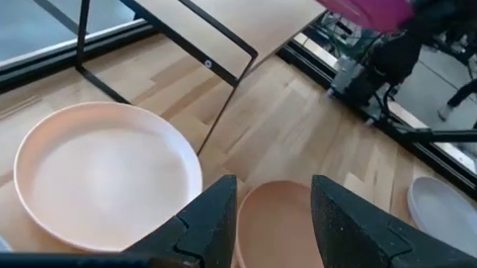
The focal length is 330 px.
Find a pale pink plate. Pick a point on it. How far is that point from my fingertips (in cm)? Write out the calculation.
Where the fingertips would meet: pixel (278, 190), depth ≈ 11.0 cm
Pale pink plate: pixel (107, 169), depth ≈ 36.3 cm
Ahead = object depth - fingertip depth = 36.3 - 11.0 = 25.3 cm
Right of the fingertips ≈ -16.6 cm
Down from the fingertips ≈ 2.1 cm
Straight-line distance = √(ahead² + right² + down²) = √(25.3² + (-16.6)² + 2.1²) = 30.3 cm
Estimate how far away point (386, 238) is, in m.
0.065
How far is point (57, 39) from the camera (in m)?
1.678
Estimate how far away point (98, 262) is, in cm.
3.5
